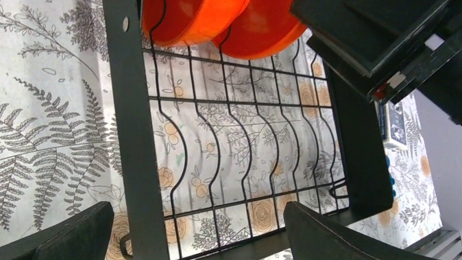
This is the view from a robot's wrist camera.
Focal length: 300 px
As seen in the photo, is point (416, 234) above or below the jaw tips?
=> below
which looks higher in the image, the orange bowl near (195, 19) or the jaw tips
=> the orange bowl near (195, 19)
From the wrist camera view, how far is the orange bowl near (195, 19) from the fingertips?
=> 11.7 cm
